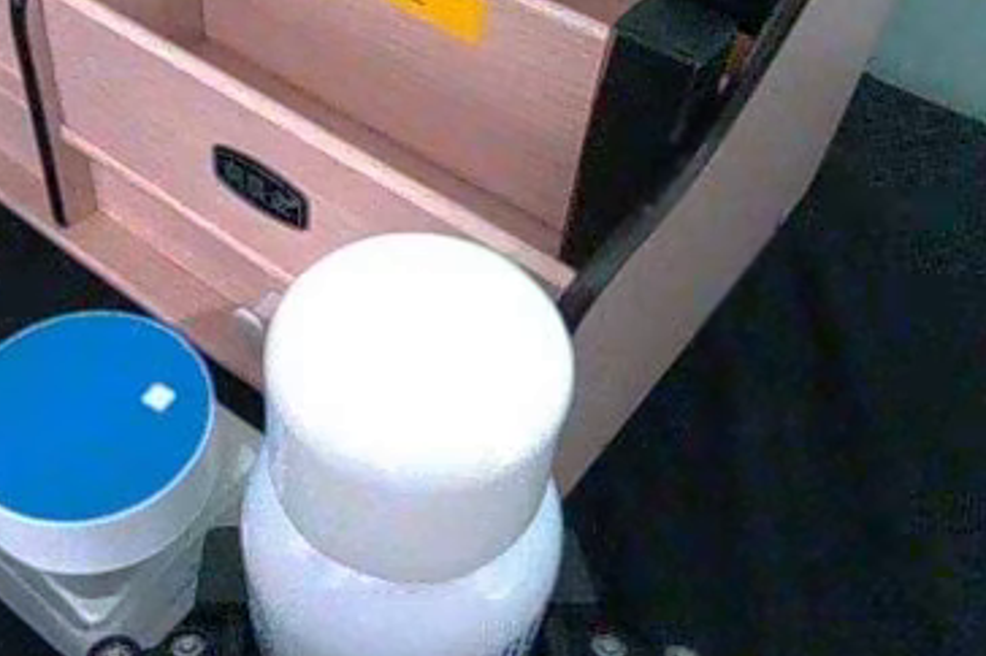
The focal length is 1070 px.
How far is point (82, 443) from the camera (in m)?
0.21
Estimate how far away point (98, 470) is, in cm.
21.0
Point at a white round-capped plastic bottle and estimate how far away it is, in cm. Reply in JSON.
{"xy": [404, 516], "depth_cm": 10.9}
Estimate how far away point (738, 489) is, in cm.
27.3
